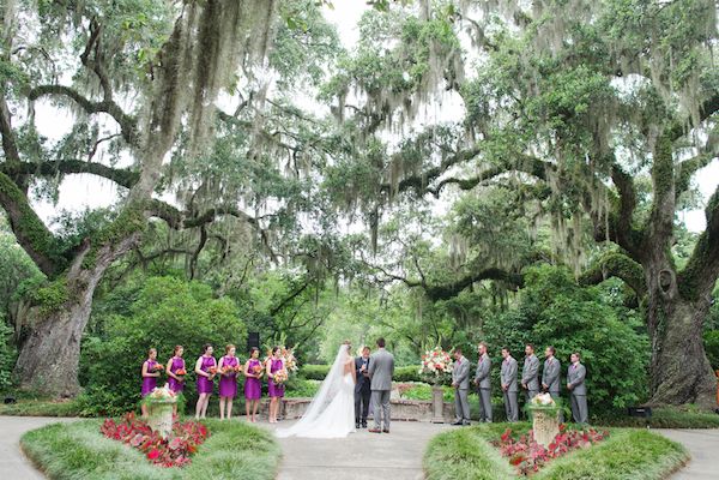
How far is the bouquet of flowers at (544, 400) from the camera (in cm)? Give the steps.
Edges: (529, 402), (555, 402)
Real size ≈ 30.5 cm
Size in the image = 555 - 529 = 26 px
Focal length ≈ 620 px
Depth = focal length × real size / size in the image = 620 × 30.5 / 26 = 727.3 cm
